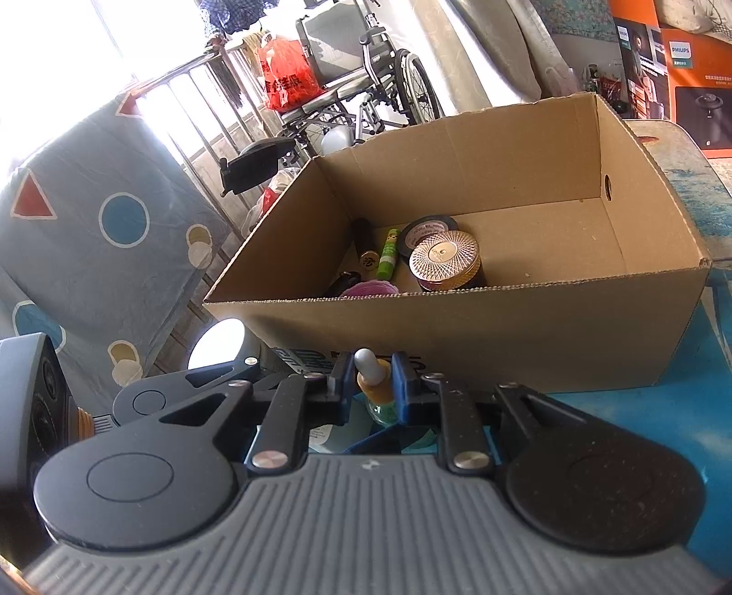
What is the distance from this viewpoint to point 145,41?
1.213 meters

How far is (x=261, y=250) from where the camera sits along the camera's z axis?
11.62 inches

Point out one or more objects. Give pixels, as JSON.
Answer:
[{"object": "small green glass dropper bottle", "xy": [371, 375]}]

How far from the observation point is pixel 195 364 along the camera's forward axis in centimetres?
20.0

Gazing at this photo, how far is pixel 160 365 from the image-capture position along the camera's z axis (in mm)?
1179

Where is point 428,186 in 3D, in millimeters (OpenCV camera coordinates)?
(63, -99, 357)

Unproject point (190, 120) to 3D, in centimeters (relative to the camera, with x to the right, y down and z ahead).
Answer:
(-85.1, -75.0, 133.6)

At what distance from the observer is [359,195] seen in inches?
15.52

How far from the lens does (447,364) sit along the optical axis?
19.8 centimetres

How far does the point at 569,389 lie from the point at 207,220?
60.28 inches

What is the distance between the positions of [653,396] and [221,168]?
1165mm

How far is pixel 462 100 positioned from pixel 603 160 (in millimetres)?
1068

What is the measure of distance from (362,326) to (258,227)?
161 millimetres

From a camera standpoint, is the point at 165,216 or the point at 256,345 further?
the point at 165,216

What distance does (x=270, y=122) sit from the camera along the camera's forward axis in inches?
71.42

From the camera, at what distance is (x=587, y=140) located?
0.834 ft

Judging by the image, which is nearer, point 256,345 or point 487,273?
point 256,345

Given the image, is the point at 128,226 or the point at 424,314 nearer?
the point at 424,314
